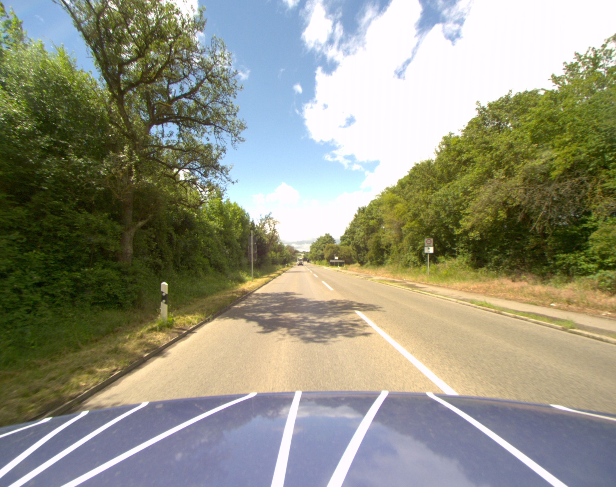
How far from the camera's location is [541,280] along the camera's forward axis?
10.7m

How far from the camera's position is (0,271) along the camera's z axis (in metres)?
4.85

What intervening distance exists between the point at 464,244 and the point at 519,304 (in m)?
9.33

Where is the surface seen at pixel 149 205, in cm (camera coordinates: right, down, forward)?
(-555, -130, 885)

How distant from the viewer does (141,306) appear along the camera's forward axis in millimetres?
8452

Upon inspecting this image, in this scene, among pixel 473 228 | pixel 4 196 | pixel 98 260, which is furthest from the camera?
pixel 473 228

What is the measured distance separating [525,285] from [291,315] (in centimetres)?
1019

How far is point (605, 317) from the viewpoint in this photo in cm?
718

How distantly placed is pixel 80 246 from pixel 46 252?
0.73 m

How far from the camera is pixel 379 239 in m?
31.5

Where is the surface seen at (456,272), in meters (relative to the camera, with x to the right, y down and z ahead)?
(9.40, 1.87, 16.43)

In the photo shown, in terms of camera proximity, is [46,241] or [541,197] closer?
[46,241]

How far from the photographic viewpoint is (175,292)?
1100 centimetres

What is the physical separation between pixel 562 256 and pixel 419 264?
39.0 ft

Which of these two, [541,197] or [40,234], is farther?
[541,197]

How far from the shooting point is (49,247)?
256 inches

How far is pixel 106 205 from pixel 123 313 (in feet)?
12.5

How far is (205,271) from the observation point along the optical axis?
16956 millimetres

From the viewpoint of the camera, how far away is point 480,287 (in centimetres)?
1264

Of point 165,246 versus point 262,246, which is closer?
point 165,246

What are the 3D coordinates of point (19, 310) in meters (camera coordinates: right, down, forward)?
(-6.30, 1.46, 5.26)

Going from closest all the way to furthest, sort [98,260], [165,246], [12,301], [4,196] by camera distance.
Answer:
[12,301], [4,196], [98,260], [165,246]

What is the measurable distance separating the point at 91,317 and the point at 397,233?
82.6 ft
